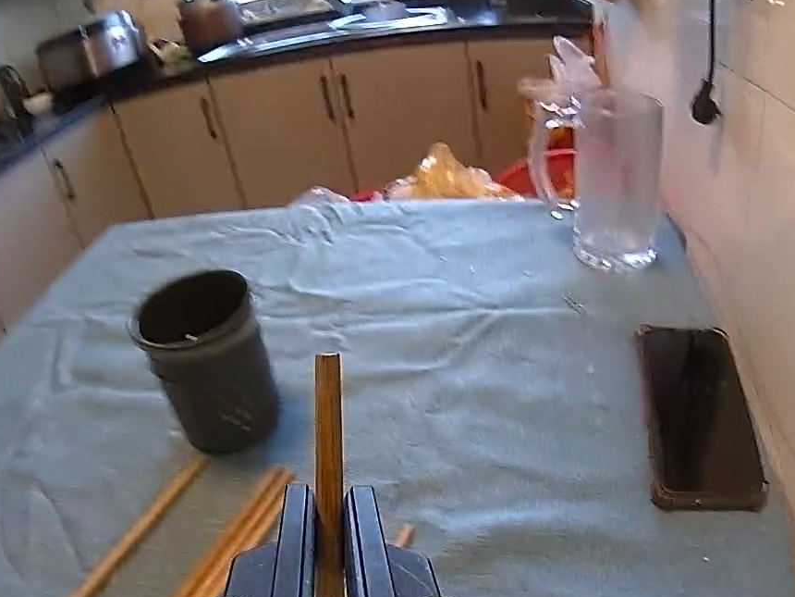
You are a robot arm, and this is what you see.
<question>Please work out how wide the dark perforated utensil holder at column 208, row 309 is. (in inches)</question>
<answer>2.7 inches wide.</answer>
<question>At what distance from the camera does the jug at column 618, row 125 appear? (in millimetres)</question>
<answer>Around 384 millimetres.</answer>
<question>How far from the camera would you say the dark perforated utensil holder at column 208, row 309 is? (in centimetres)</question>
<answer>37.7 centimetres from the camera.</answer>
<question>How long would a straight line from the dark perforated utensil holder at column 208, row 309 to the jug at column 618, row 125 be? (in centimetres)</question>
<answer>35.0 centimetres or so.</answer>
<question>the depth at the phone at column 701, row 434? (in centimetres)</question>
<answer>Approximately 29.7 centimetres.</answer>
